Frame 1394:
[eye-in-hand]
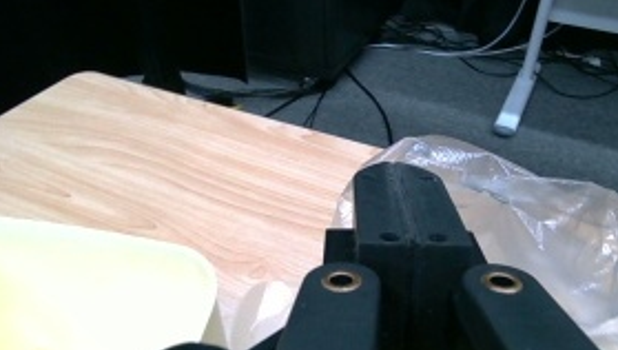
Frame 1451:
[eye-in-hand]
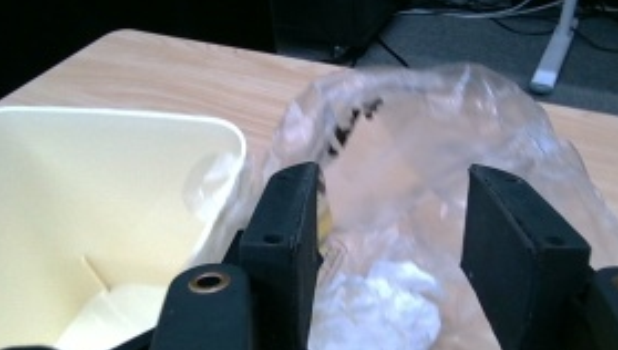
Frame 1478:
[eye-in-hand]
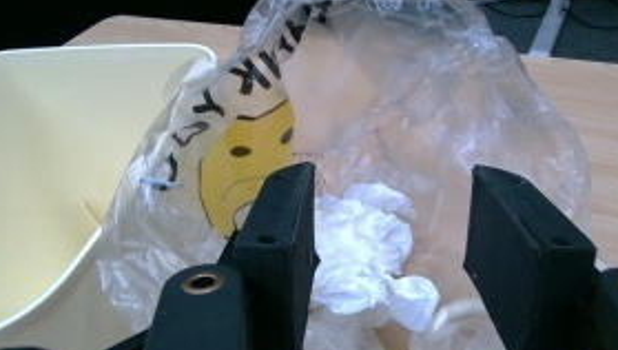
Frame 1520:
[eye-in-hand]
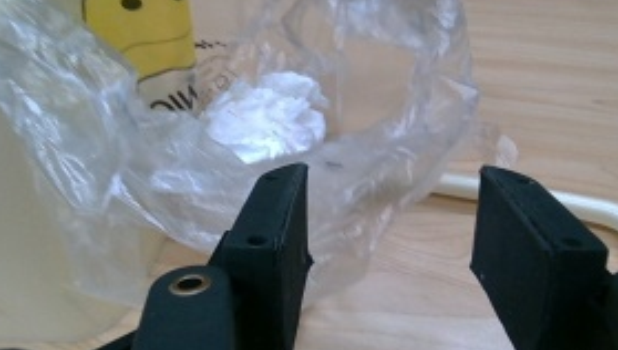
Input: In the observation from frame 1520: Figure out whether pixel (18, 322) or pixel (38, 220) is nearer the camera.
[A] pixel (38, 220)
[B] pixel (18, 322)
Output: [A] pixel (38, 220)
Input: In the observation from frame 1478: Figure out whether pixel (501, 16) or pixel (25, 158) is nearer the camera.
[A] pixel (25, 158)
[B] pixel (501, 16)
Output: [A] pixel (25, 158)
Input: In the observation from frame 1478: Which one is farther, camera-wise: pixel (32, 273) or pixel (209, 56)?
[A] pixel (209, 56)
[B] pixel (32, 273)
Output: [B] pixel (32, 273)
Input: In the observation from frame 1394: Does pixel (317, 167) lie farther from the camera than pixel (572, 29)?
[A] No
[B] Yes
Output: [A] No
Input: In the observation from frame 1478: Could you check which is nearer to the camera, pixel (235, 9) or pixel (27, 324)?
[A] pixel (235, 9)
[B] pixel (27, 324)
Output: [B] pixel (27, 324)
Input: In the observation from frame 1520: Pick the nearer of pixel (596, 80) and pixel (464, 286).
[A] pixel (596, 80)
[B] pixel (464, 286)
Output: [B] pixel (464, 286)
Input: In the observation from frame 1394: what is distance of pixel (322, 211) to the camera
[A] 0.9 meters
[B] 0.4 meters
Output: [B] 0.4 meters
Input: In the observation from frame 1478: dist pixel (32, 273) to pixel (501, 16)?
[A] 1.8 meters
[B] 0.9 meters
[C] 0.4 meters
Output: [A] 1.8 meters
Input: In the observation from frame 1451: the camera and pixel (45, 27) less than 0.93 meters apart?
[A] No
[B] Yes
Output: [A] No
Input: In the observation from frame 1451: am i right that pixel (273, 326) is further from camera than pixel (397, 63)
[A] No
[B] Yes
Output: [A] No
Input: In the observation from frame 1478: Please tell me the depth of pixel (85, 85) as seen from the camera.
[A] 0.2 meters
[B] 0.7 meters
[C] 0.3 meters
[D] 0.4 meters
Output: [C] 0.3 meters
